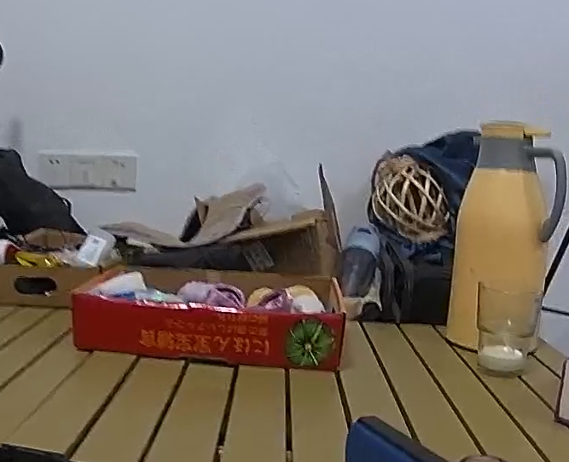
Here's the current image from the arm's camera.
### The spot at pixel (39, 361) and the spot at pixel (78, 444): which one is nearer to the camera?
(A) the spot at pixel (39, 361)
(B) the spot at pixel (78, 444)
(B) the spot at pixel (78, 444)

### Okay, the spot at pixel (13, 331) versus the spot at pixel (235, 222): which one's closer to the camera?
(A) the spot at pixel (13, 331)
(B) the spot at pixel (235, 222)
(A) the spot at pixel (13, 331)

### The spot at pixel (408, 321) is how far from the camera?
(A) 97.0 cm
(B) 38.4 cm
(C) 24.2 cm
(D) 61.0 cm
(A) 97.0 cm

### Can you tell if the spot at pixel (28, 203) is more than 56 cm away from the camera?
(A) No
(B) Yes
(B) Yes

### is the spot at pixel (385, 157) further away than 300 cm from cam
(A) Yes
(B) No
(B) No

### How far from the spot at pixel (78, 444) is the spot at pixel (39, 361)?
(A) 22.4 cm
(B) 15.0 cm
(A) 22.4 cm

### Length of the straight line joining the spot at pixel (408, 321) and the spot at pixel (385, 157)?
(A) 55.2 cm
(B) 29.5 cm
(A) 55.2 cm

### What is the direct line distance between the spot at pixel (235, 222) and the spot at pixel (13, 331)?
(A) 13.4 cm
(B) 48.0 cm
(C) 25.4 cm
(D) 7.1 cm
(B) 48.0 cm

